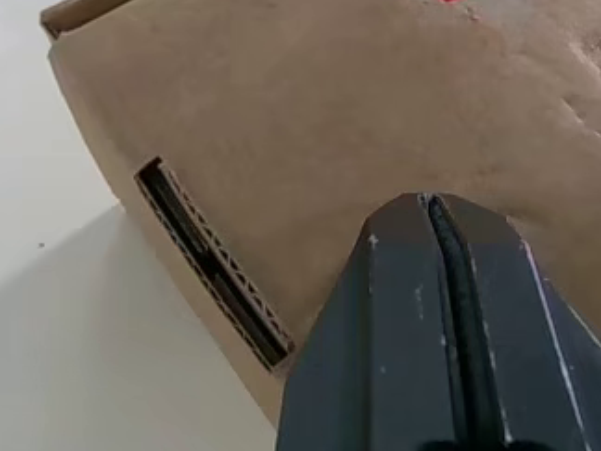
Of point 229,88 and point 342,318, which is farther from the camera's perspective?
point 229,88

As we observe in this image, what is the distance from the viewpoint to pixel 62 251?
6.24 inches

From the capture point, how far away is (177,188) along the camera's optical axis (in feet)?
0.35

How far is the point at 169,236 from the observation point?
0.344ft

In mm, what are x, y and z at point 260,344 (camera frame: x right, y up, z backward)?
(-5, -15, -96)

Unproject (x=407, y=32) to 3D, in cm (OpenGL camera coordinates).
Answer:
(1.7, 3.2, -11.7)

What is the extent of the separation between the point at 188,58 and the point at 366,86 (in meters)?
0.03

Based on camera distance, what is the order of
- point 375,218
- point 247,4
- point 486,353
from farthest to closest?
point 247,4 > point 375,218 > point 486,353

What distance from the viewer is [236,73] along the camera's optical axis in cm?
11.3

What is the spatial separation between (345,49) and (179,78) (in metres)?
0.03

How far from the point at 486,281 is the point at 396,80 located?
2.03 inches

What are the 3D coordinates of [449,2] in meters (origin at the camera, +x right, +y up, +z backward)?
(0.025, 0.038, -0.119)

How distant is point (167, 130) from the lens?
0.11 metres

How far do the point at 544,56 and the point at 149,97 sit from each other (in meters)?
0.06

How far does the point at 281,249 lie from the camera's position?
3.97 inches

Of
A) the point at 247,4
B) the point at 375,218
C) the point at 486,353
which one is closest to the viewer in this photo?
the point at 486,353

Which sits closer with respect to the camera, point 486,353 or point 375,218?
point 486,353

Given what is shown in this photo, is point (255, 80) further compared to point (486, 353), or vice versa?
point (255, 80)

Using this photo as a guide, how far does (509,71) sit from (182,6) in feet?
0.18

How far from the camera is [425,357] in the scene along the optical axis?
0.204ft

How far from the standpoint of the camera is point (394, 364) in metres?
0.06

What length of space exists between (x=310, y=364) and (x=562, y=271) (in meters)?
0.05

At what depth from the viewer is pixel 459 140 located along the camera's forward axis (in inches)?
4.24
